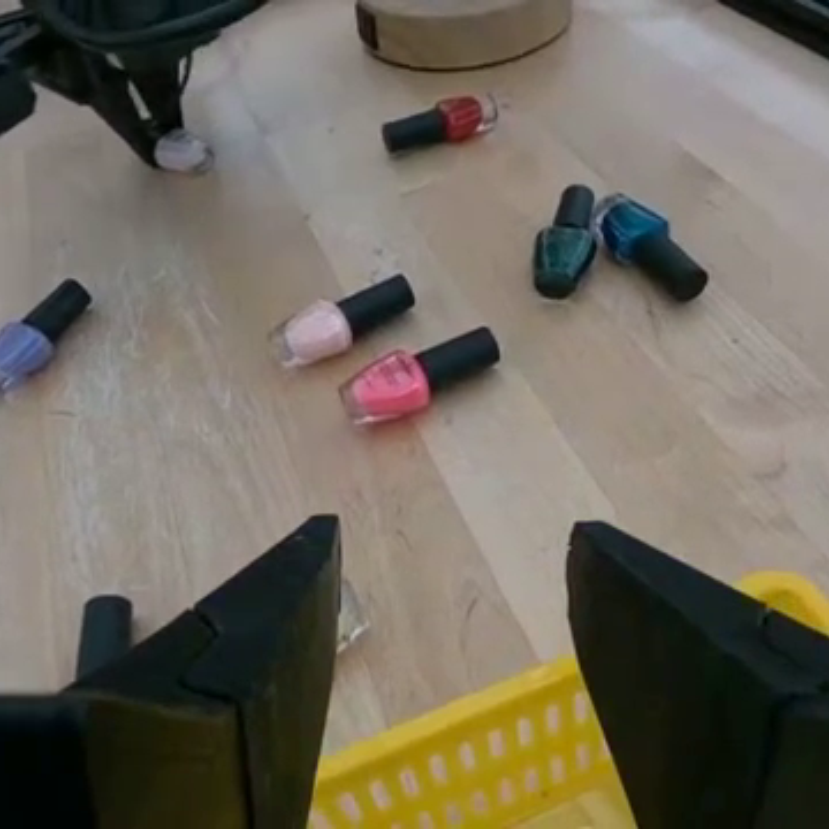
Input: Which one, up or down in the camera frame, makes the tool point straight at the blue bottle seen at (632, 229)?
Output: up
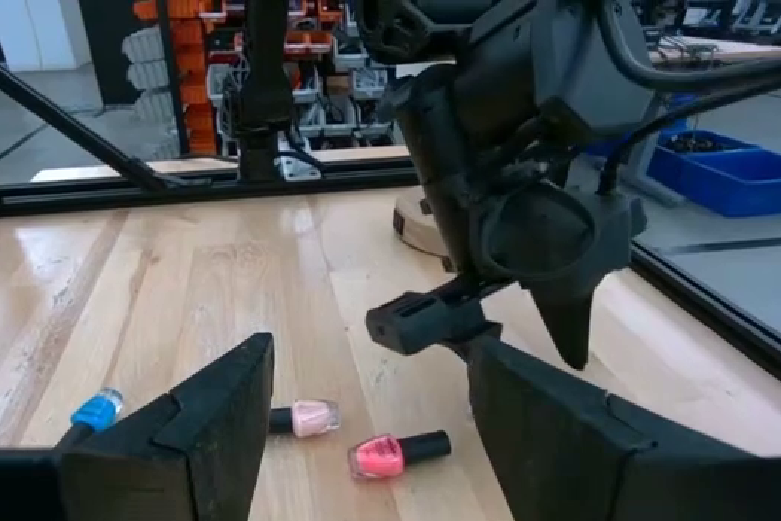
Input: Which one, up or down in the camera frame, makes the tool point straight at the dark cap seen at (429, 445)?
Output: down
